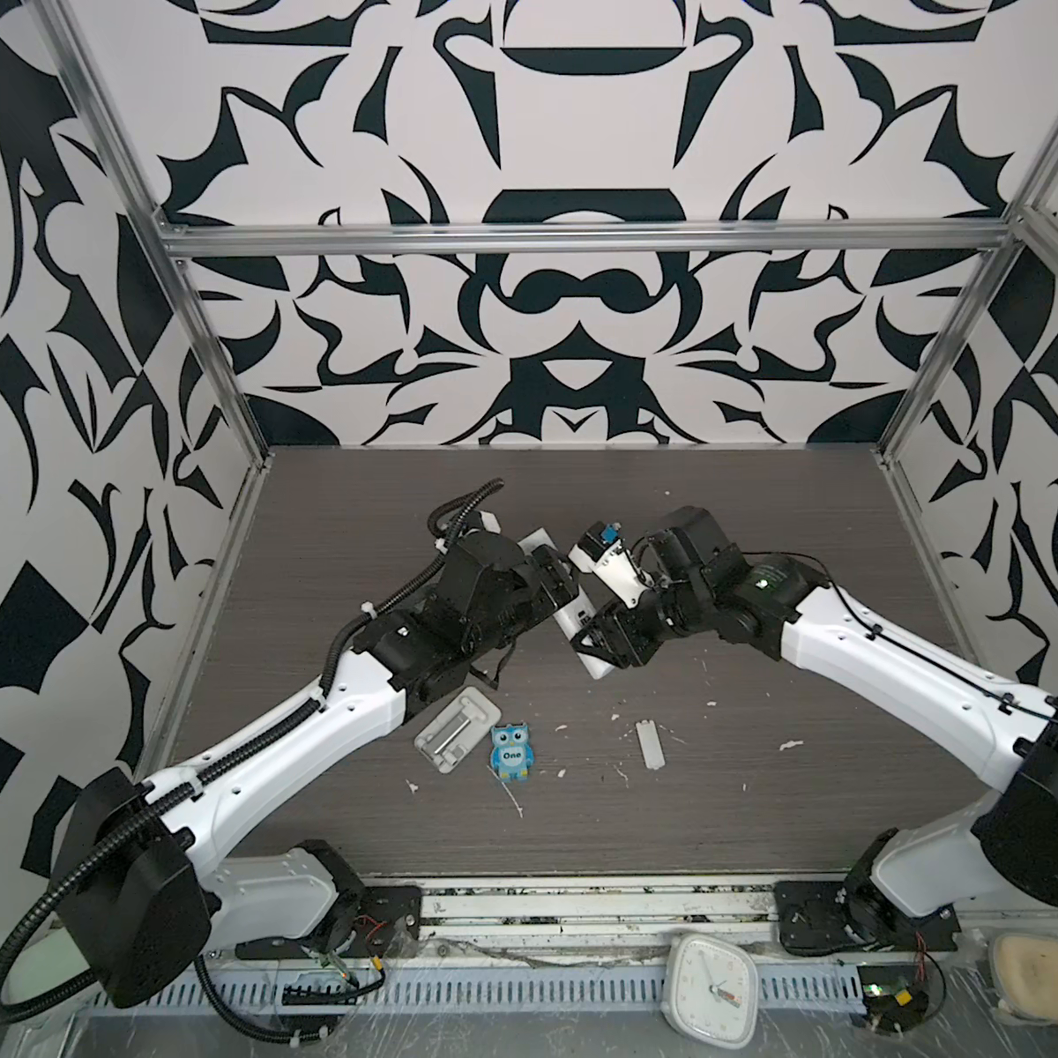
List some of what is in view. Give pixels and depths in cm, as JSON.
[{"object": "aluminium frame top bar", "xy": [171, 237], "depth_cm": 93.6}, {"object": "white square clock", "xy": [711, 990], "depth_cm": 68.2}, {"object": "small green circuit board", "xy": [896, 997], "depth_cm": 71.1}, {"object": "white battery cover", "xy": [457, 730], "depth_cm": 87.7}, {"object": "white slotted cable duct", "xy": [584, 989], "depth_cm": 71.5}, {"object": "blue owl toy", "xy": [512, 754], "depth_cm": 85.7}]
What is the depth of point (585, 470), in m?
1.236
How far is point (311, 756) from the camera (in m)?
0.486
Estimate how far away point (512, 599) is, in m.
0.671
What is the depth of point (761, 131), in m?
0.863
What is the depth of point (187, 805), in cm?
42.2
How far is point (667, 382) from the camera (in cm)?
116.3
